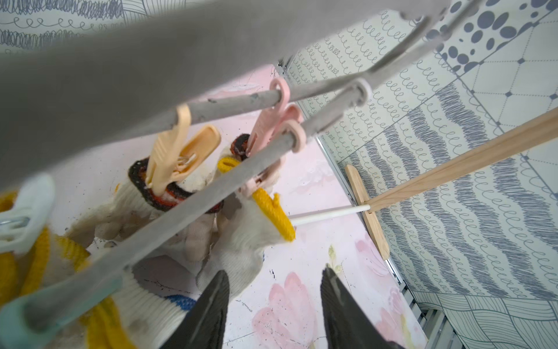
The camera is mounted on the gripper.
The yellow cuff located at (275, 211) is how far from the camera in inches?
5.3 inches

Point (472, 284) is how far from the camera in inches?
15.2 inches

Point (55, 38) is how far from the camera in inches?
12.4 inches

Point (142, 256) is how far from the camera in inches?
3.0 inches

